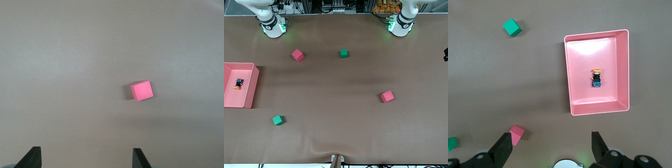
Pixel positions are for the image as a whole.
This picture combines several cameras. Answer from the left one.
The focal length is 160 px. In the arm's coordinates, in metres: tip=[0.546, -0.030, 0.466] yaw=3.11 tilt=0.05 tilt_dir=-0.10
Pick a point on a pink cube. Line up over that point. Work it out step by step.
Pink cube: at (141, 90)
Spot straight below the gripper: (100, 103)
Error right in the picture ≈ 0.154 m
Error up in the picture ≈ 0.052 m
Picture right, in the arm's axes = (cos(yaw), sin(yaw)) = (cos(3.11), sin(3.11)) = (-1.000, 0.032)
Picture up, in the arm's axes = (-sin(yaw), cos(yaw)) = (-0.032, -1.000)
Move = error right · picture right + error up · picture up = 0.154 · (-1.000, 0.032) + 0.052 · (-0.032, -1.000) = (-0.156, -0.047) m
Target = tip + move = (0.546, -0.030) + (-0.156, -0.047) = (0.390, -0.077) m
Distance to move = √((-0.156)² + (-0.047)²) = 0.163 m
Lined up before the move (within 0.02 m)? 0.163 ≥ 0.02, so no
